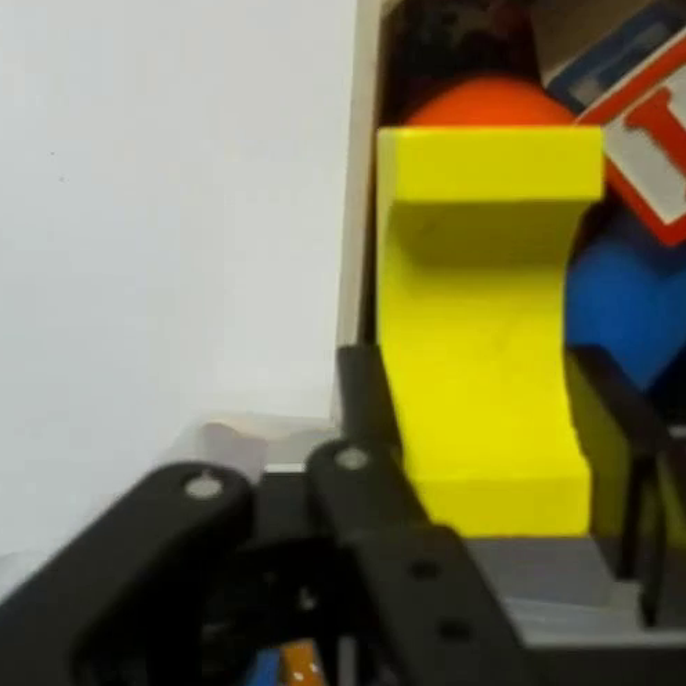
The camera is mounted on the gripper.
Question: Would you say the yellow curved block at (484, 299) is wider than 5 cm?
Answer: No.

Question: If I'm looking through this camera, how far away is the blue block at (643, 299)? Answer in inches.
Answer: The blue block at (643, 299) sits about 8.1 in away.

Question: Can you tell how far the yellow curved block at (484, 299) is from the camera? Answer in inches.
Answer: It's 6.7 in away.

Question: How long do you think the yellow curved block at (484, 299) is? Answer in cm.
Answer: About 6.3 cm, I think.

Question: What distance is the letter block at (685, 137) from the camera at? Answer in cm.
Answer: 18.3 cm, roughly.

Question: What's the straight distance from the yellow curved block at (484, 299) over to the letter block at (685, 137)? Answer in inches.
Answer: Looks like 2.0 in.

